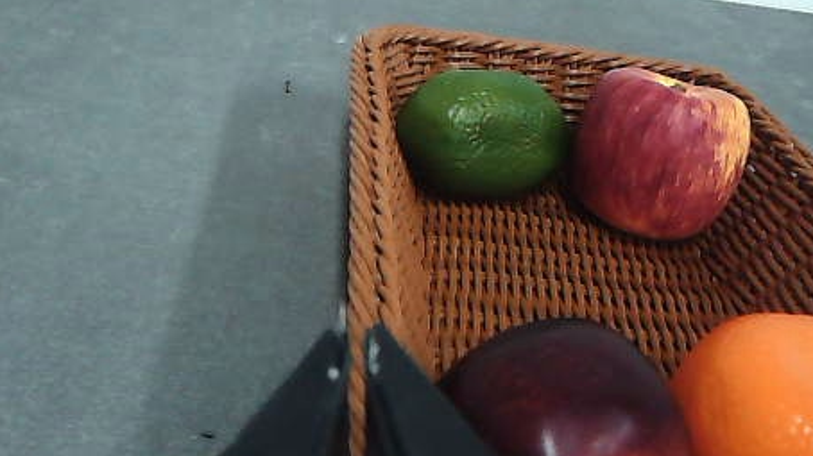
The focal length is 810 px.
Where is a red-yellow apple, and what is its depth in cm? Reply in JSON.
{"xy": [665, 140], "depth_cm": 33.1}
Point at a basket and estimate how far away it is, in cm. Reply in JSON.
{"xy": [450, 272], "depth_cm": 32.6}
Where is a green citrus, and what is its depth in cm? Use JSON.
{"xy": [480, 135], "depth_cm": 34.9}
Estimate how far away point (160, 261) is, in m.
0.32
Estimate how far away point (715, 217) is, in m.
0.35
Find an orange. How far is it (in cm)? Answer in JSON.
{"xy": [795, 403], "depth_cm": 21.1}
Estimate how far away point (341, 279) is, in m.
0.33
